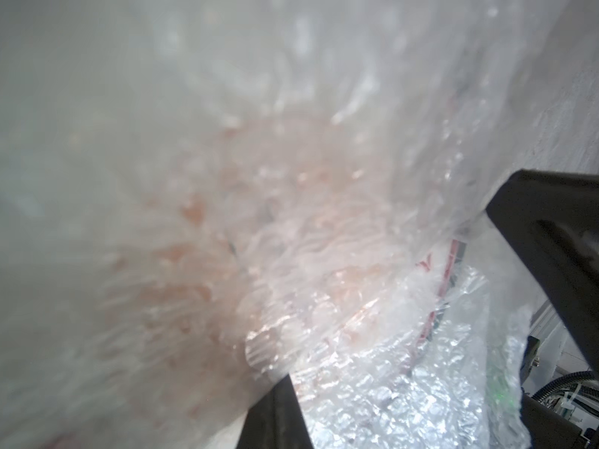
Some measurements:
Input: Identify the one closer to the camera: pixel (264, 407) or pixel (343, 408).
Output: pixel (264, 407)
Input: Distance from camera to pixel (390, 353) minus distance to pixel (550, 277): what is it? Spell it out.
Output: four centimetres
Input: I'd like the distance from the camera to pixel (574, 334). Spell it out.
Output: nine centimetres
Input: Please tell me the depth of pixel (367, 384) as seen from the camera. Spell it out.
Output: thirteen centimetres
